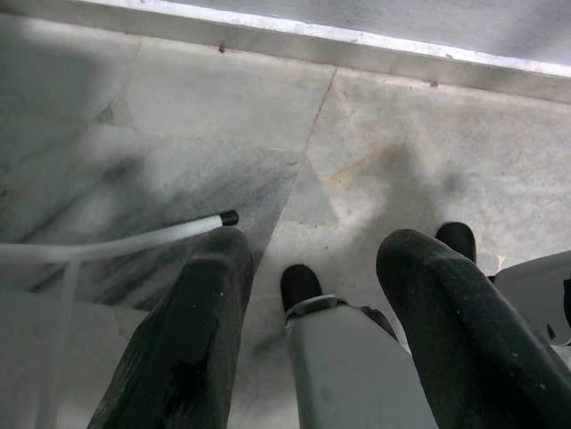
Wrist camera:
Question: Tell me the distance from the camera to the marble floor at (223, 99). Tell me briefly.
Answer: Around 25.7in.

Question: If you stretched a string from the spot at (317, 35) straight to the marble floor at (223, 99), how long would it be? Tell me briefly.
Answer: Straight line: 7.8in.

Question: the spot at (479, 279) or the spot at (469, 151) nearer to camera
Tell me briefly.
Answer: The spot at (479, 279), I think.

